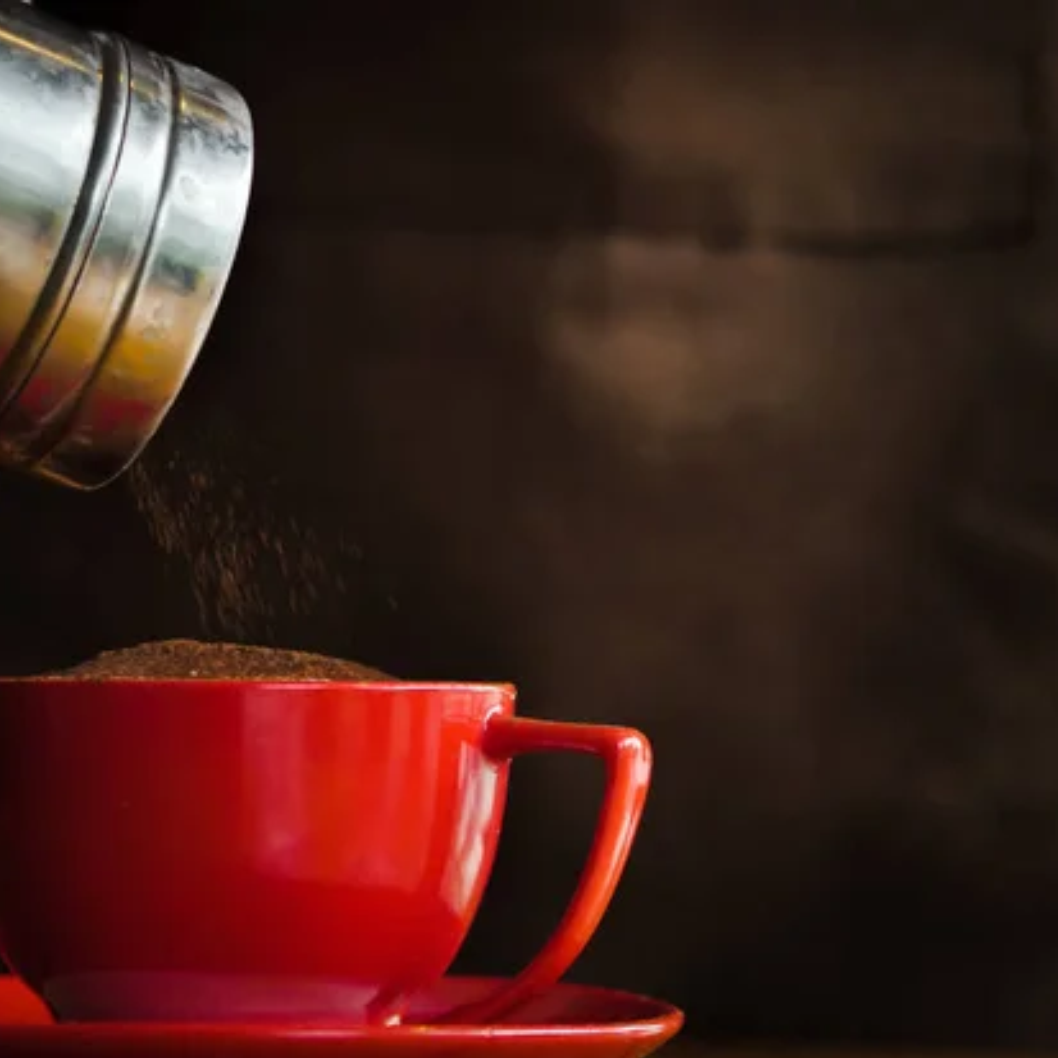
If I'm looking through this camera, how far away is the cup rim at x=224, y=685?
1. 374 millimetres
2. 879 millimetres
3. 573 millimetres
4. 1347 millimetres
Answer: 3
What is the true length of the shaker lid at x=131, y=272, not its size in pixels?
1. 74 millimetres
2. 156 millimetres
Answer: 1
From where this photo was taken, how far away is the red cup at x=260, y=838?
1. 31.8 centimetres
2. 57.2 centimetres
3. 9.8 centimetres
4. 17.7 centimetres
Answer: 2
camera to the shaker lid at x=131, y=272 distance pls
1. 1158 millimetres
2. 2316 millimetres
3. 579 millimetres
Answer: 3
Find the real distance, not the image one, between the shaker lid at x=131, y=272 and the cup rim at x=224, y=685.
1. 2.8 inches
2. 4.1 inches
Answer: 1
